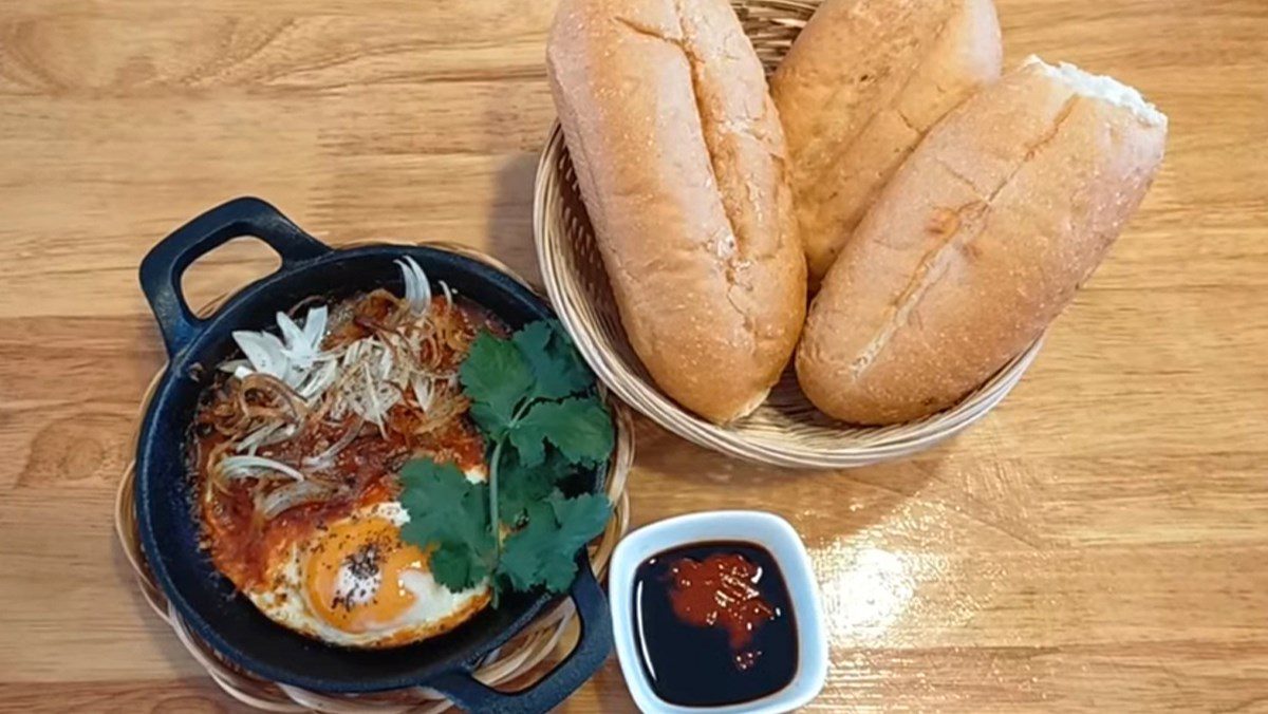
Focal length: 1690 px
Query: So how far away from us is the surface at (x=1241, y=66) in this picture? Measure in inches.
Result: About 29.9 inches from the camera.
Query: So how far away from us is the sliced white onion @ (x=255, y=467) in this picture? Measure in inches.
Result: About 25.6 inches from the camera.
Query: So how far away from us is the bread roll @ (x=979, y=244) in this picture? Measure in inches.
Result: About 24.6 inches from the camera.
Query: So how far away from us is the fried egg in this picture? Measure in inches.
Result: About 24.5 inches from the camera.
